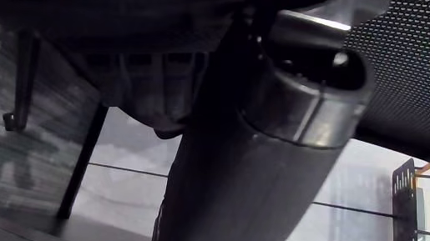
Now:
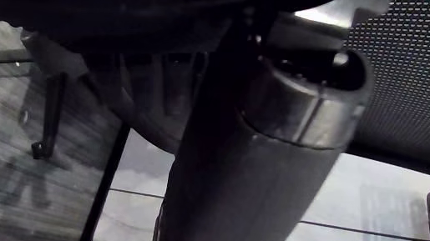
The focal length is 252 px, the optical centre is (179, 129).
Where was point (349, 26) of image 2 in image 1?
on the gripper
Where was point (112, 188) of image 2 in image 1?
[91, 163]
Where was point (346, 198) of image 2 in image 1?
hidden
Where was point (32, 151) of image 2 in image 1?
[3, 122]
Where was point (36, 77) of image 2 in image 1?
[6, 41]
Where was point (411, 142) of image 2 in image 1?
[382, 118]
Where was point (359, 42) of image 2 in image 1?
hidden
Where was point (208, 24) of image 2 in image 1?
on the gripper
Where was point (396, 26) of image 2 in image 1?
out of view
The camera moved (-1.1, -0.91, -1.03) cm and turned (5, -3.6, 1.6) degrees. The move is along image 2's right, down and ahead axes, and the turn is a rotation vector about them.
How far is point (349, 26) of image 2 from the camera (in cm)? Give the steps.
Match in image 1: it moves with the camera, so can't triangulate
Depth by eye ≈ 5.0 cm
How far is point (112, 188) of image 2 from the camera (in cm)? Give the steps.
Match in image 1: (91, 163)
Lens distortion: small
Corrected for the turn = (91, 163) rotated by (-5, 3.6, -1.6) degrees = (108, 187)
Disparity in x = 108 - 112 = -4 px, too small to triangulate
Depth by eye ≈ 98.8 cm
